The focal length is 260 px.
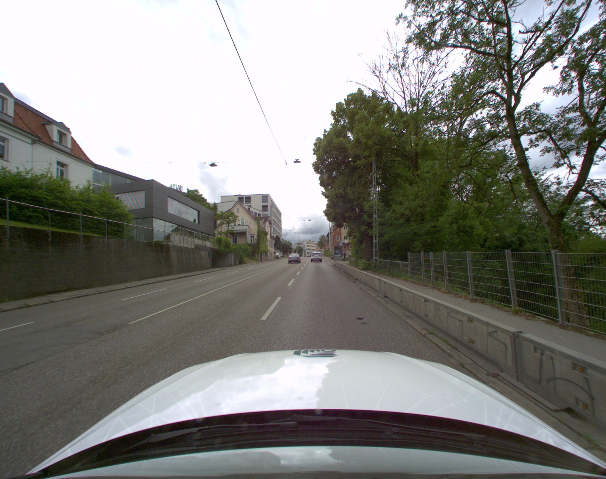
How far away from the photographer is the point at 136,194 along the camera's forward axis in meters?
31.2

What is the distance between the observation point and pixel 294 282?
1299 centimetres

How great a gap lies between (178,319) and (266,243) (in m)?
57.9

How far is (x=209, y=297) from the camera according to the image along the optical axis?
909 centimetres

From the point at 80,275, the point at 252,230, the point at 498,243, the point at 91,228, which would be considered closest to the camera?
the point at 80,275

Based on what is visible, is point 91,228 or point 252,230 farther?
point 252,230

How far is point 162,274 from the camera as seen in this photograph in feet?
67.4

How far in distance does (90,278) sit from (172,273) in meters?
7.75

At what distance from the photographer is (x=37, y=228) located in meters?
13.7

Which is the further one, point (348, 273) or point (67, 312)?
point (348, 273)

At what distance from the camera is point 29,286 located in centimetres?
1107

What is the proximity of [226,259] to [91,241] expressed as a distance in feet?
88.9

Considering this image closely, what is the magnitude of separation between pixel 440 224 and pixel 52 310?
15873mm

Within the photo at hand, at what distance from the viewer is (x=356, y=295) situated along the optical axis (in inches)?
353

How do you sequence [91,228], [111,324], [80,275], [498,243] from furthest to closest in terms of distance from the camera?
[498,243] → [91,228] → [80,275] → [111,324]

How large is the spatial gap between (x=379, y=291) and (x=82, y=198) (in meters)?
18.9

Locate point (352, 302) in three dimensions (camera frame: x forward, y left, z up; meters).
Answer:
(7.64, -1.48, -1.86)

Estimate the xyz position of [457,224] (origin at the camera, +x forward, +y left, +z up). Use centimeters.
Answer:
(1873, -1131, 104)

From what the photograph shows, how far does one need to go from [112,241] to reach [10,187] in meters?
4.81

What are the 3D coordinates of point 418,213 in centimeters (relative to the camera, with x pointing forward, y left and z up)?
(1619, -727, 162)

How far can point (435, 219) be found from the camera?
14.7 meters

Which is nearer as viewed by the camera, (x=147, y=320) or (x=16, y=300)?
(x=147, y=320)

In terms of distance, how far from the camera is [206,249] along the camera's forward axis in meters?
32.1
